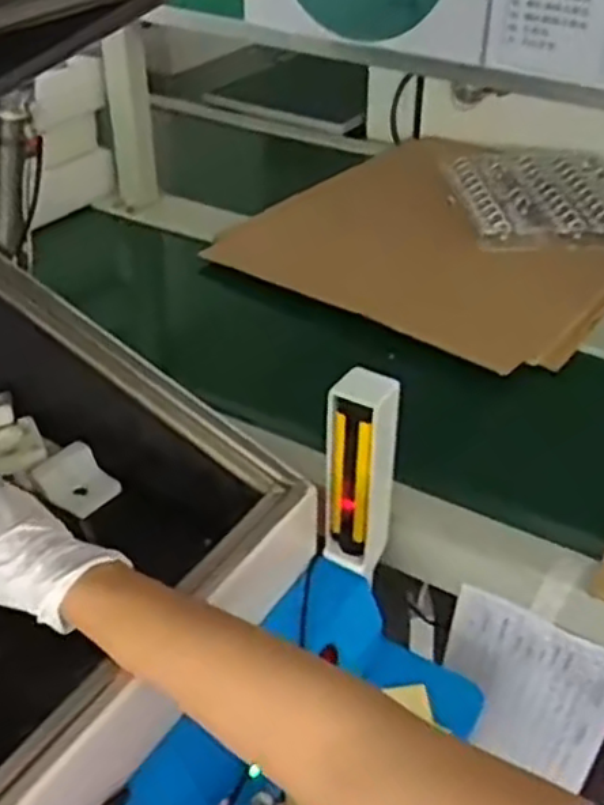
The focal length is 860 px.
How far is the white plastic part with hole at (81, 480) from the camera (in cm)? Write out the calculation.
Opposite edges: (53, 454), (98, 510)
Real span ≈ 5.5 cm
Span in pixels = √((98 − 53)² + (510 − 454)²) = 72 px
Depth = focal length × real span / span in pixels = 860 × 5.5 / 72 = 65.7 cm
